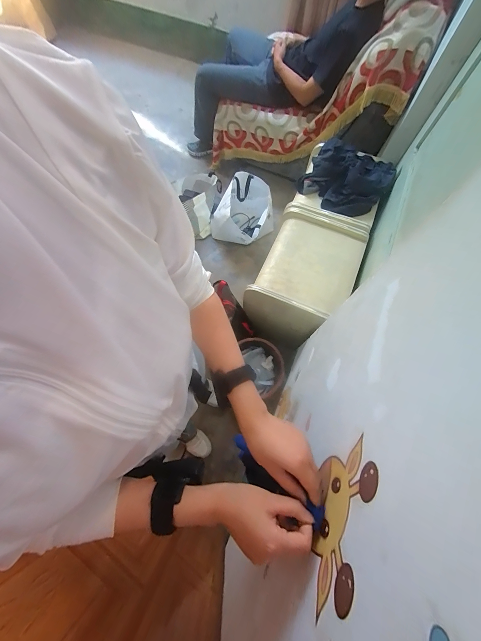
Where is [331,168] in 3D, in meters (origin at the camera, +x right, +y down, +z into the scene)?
(0.416, -0.697, 1.154)

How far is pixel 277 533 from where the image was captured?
0.301 m

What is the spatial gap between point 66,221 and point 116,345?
3.17 inches

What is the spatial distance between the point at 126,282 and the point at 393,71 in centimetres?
148.4

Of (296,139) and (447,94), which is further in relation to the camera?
(296,139)

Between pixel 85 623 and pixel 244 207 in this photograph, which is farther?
pixel 244 207

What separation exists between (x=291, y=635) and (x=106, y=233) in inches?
17.61

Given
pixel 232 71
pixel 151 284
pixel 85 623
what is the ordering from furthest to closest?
1. pixel 232 71
2. pixel 85 623
3. pixel 151 284

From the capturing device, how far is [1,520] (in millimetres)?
162

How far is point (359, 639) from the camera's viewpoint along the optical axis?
0.210 metres

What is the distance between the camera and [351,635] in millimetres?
218

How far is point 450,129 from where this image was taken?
0.894 meters

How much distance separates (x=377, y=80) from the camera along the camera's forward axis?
1079mm

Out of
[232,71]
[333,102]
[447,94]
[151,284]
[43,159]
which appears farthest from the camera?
[232,71]

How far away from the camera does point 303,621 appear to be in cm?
27.9

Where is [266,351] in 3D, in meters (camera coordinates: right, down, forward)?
(0.122, 0.139, 1.206)

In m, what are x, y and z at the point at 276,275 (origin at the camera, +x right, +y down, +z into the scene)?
(0.148, -0.188, 1.047)

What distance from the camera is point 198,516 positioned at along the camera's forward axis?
326mm

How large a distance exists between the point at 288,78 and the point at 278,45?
171 mm

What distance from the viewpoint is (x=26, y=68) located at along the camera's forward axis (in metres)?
0.120

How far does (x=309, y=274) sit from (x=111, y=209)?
951 millimetres

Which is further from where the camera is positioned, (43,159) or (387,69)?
(387,69)

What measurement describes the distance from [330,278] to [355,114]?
2.936 ft
